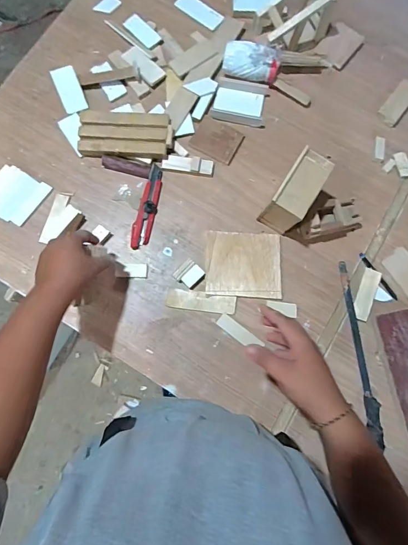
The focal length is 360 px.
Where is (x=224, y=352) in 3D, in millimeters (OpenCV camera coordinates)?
(36, 137, 632)

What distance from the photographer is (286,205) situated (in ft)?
1.796

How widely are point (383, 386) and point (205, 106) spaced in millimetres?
602

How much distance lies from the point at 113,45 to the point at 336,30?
46.3cm

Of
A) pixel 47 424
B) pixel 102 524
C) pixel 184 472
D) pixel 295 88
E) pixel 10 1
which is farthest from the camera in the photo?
pixel 10 1

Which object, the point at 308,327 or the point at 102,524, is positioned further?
the point at 308,327

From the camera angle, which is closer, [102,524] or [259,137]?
[102,524]

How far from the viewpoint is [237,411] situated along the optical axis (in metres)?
0.609

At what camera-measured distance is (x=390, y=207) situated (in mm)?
687

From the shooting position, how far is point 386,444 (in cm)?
61.4

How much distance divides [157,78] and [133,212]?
27.8cm

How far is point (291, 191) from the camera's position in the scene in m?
0.549

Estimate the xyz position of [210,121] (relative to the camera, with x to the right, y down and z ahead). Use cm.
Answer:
(1.2, -29.5, 68.6)

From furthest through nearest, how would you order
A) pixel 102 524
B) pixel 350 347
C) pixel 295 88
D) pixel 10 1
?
1. pixel 10 1
2. pixel 295 88
3. pixel 350 347
4. pixel 102 524

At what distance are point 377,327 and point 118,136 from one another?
1.894ft

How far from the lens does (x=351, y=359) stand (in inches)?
24.83

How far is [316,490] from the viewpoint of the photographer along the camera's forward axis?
0.327m

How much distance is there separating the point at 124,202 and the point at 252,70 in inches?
14.03

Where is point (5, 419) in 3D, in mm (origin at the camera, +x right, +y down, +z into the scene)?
(-209, 154, 382)

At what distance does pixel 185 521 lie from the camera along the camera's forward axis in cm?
24.6

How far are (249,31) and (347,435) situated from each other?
75.0 cm

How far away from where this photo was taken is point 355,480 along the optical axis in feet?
1.237
